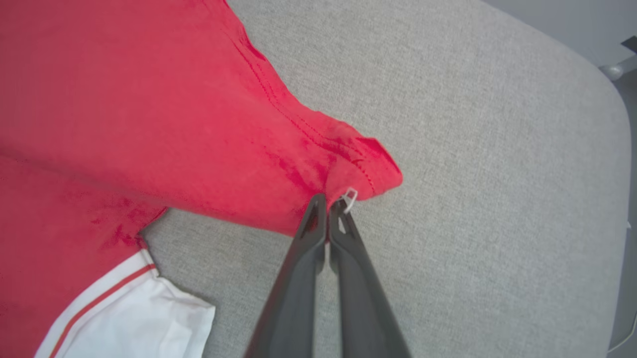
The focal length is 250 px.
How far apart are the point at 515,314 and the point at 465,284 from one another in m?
0.05

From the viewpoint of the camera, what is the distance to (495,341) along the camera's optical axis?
17.6 cm

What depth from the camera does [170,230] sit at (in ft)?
0.54

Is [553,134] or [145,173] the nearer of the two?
[145,173]

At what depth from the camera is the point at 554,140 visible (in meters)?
0.21

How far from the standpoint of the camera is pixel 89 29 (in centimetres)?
16.7

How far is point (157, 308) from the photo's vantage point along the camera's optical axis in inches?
6.07

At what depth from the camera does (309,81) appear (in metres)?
0.19

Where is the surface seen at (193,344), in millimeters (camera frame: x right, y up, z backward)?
(-77, -105, -150)

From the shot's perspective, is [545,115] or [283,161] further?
[545,115]

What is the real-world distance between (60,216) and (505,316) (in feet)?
1.06

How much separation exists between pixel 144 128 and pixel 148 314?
12.1cm

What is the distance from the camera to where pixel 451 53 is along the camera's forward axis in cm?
21.7

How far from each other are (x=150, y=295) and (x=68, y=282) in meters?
0.05

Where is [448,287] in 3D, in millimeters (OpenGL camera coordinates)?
(98, -81, -178)

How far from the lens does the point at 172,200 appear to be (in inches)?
6.18

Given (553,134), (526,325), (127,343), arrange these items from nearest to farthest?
(127,343)
(526,325)
(553,134)

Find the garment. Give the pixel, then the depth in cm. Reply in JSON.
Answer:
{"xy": [149, 99], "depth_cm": 16.3}
